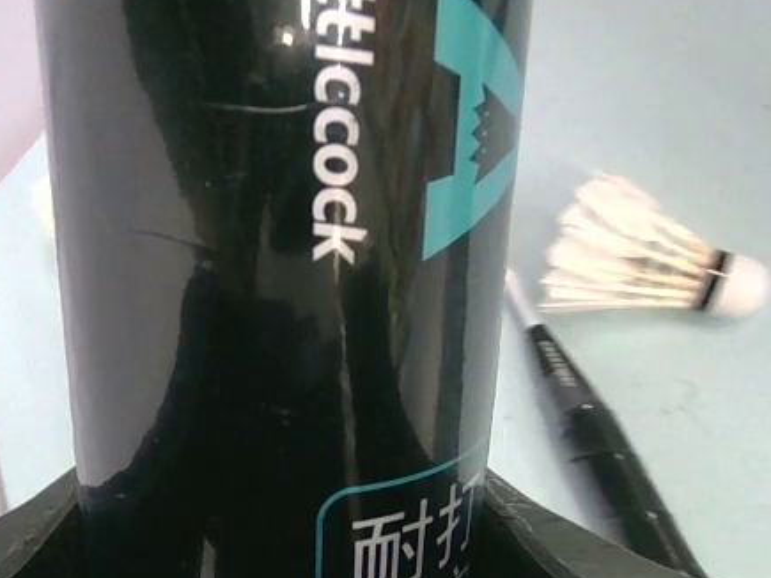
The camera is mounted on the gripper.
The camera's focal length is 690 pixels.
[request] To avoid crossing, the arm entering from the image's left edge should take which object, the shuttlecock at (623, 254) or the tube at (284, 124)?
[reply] the tube
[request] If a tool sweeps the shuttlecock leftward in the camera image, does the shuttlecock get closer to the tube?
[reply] yes
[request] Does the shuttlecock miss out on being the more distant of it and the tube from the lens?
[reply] no
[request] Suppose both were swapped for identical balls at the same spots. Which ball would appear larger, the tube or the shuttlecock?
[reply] the tube
